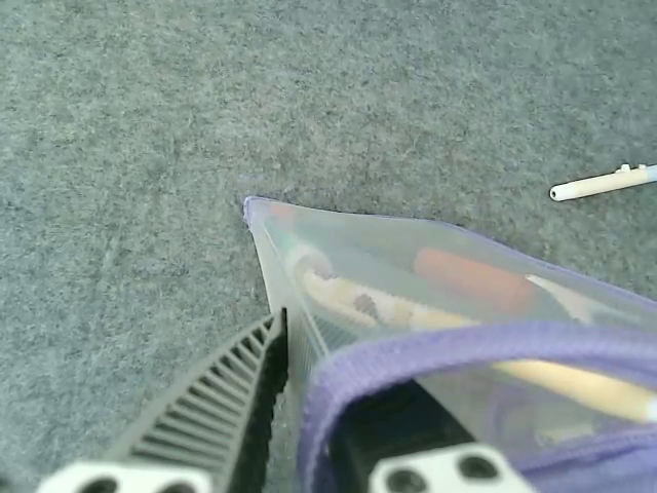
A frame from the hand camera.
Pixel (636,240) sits 339 mm from the camera.
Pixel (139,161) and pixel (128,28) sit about 94 mm from each other.
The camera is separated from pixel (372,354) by 100 mm.
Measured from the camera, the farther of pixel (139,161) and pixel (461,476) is pixel (139,161).
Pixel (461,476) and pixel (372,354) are 32 mm apart.
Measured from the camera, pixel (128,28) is 301 mm away.
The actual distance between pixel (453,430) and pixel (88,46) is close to 313 mm.
